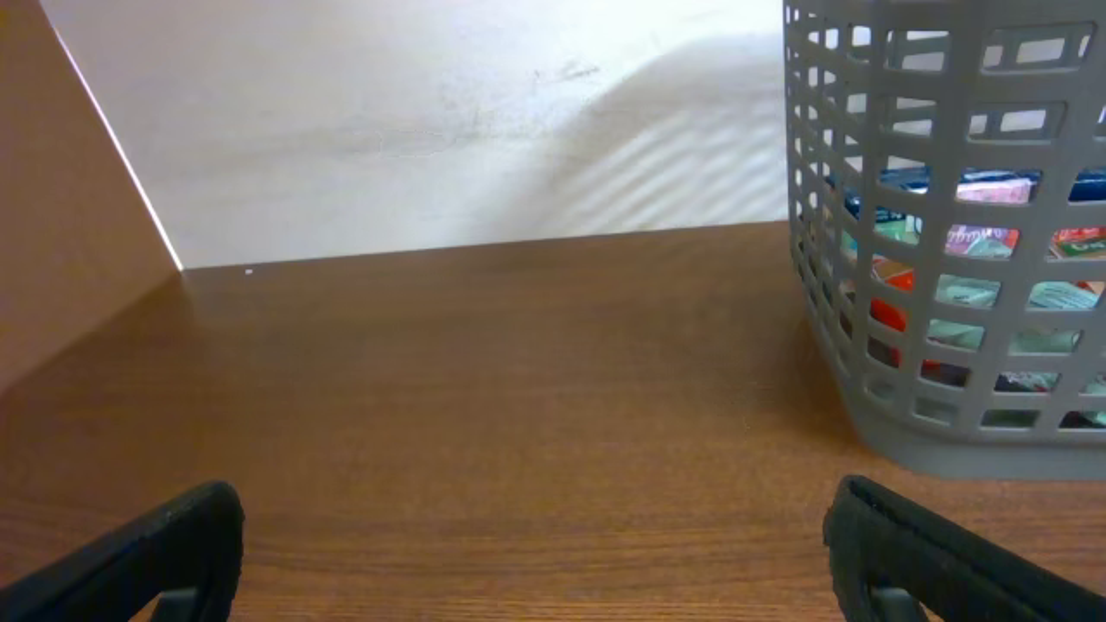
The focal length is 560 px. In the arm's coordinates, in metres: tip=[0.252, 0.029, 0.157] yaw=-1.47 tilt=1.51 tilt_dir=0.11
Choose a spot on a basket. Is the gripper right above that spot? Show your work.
Basket: pixel (935, 439)
Spot straight below the gripper: below the picture
Gap right in the picture ~ 0.181 m
Gap up in the picture ~ 0.152 m
Picture right, in the arm's axes = (cos(yaw), sin(yaw)) = (cos(-1.47), sin(-1.47)) = (0.101, -0.995)
Picture up, in the arm's axes = (-sin(yaw), cos(yaw)) = (0.995, 0.101)
Move = gap right * picture right + gap up * picture up = 0.181 * (0.101, -0.995) + 0.152 * (0.995, 0.101) = (0.170, -0.165) m
Goal = tip + move = (0.252, 0.029) + (0.170, -0.165) = (0.422, -0.136) m
Length of the move = sqrt(0.170**2 + (-0.165)**2) = 0.237 m
Lined up (within 0.02 m)? 0.237 >= 0.02, so no
